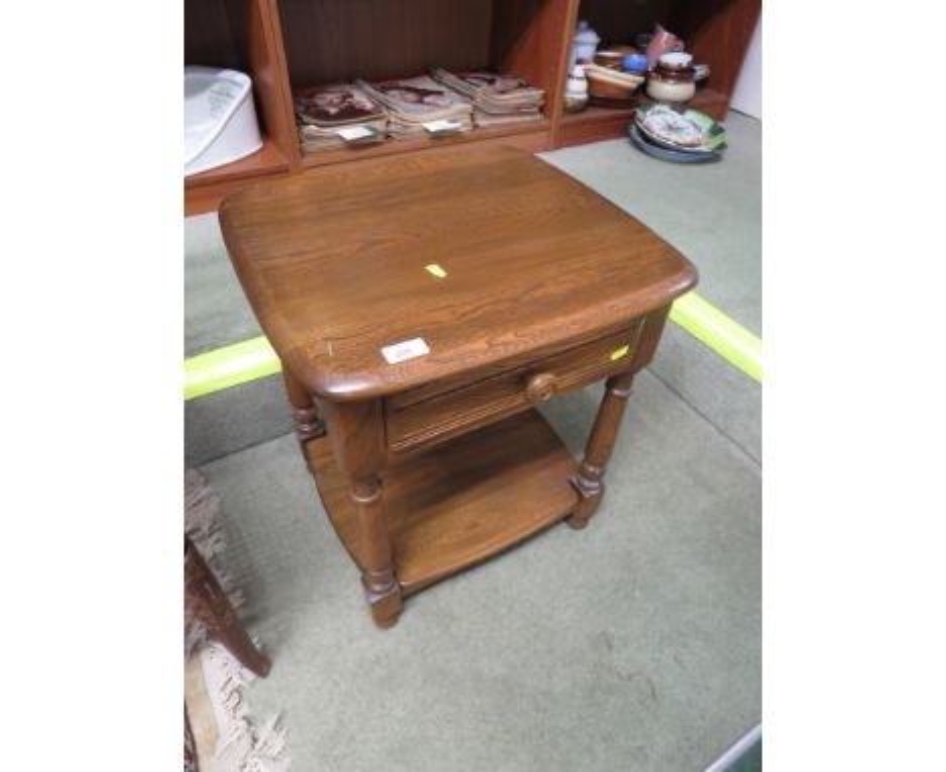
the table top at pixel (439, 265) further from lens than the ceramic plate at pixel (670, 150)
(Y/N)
N
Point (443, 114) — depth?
1608 mm
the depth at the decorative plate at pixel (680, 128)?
1811 mm
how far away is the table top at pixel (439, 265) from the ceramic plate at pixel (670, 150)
1246 mm
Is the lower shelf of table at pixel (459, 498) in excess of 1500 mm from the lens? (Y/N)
N
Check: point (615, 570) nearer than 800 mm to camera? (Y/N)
N
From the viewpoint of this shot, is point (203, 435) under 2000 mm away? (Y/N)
Y
